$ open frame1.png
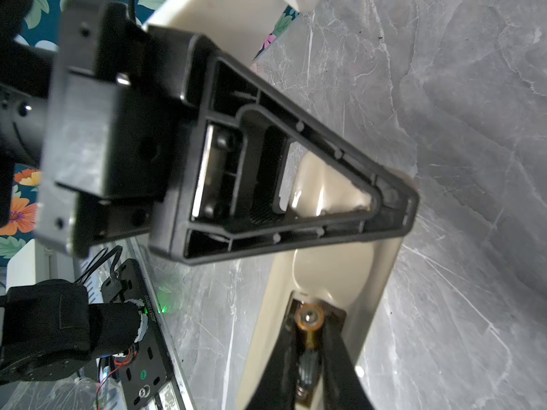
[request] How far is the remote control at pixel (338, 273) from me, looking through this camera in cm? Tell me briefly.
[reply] The depth is 8.8 cm.
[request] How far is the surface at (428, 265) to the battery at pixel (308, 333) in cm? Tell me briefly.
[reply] Around 21.9 cm.
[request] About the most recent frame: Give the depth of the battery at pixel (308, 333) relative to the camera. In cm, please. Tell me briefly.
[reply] The battery at pixel (308, 333) sits about 8.4 cm away.
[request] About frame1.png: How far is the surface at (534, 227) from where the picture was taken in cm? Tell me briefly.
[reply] Around 19.7 cm.
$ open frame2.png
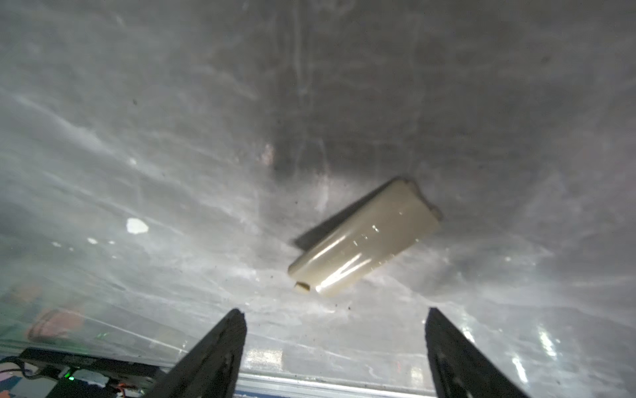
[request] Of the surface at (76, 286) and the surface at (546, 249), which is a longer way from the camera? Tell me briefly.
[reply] That would be the surface at (76, 286).
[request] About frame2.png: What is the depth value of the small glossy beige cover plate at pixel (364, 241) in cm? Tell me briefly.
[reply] 8.1 cm or so.
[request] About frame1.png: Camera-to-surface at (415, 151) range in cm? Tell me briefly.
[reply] Roughly 27.4 cm.
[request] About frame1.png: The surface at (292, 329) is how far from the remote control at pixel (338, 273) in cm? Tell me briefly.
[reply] Straight line: 2.5 cm.
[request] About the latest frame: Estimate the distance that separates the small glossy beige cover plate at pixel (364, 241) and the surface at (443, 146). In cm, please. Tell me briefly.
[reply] I'd say 4.0 cm.
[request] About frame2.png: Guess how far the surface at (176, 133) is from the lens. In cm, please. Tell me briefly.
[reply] 6.8 cm or so.
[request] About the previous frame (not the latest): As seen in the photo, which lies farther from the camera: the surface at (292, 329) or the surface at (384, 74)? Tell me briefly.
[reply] The surface at (384, 74) lies farther out.
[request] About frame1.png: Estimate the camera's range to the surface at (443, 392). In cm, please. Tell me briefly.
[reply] I'd estimate 20.1 cm.
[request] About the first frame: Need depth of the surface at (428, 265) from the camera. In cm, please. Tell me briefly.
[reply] Its depth is about 23.4 cm.
